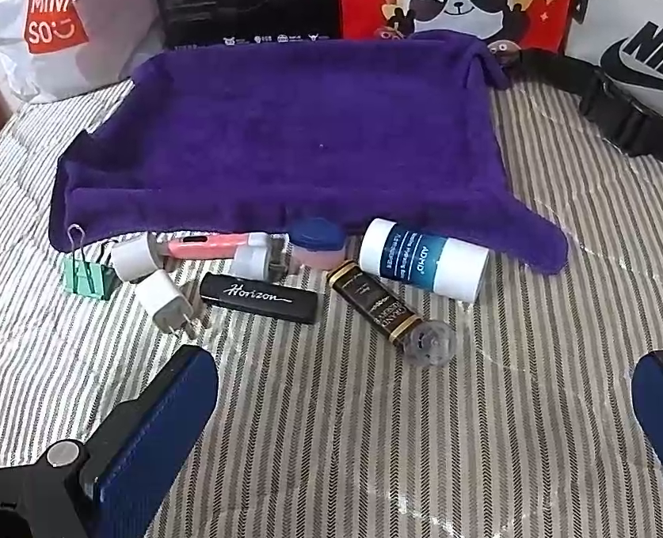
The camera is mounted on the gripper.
Find the distance between point (x=180, y=250) and the camera. Answer in inches.
13.2 inches.
Find the distance between point (x=315, y=171) and the camera. Answer in inches.
14.7 inches.
Find the distance between point (x=126, y=437) and the camera. Answer in inches.
3.2 inches.
